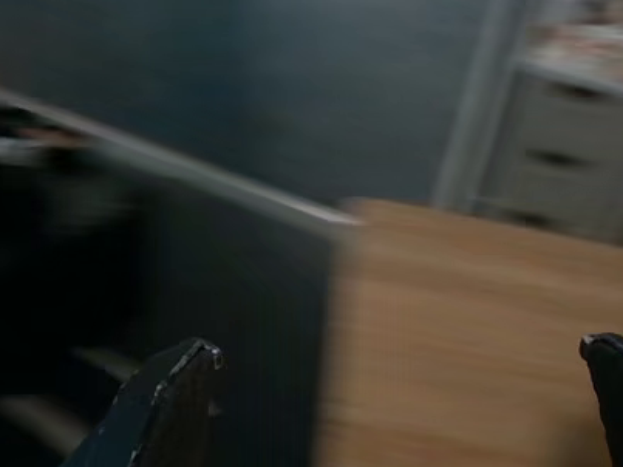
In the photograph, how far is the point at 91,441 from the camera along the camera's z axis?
7.3cm

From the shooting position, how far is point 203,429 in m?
0.098

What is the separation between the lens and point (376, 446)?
30.4cm

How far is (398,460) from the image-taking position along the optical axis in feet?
0.976

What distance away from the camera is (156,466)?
78 millimetres
